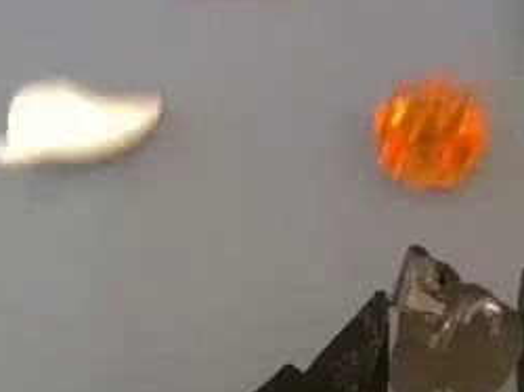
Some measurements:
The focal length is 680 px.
Any idea how wide the translucent orange plastic pumpkin at pixel (430, 122) is?
[A] 1.3 cm [B] 4.5 cm [C] 2.4 cm
Answer: [C]
Tell me how far into the scene the translucent orange plastic pumpkin at pixel (430, 122) sits, measured from the camera.
[A] 23.5 cm [B] 14.1 cm
Answer: [B]
Range to the white ghost at pixel (76, 124)?
[A] 14.8 cm [B] 5.0 cm [C] 10.3 cm [D] 7.1 cm
Answer: [A]
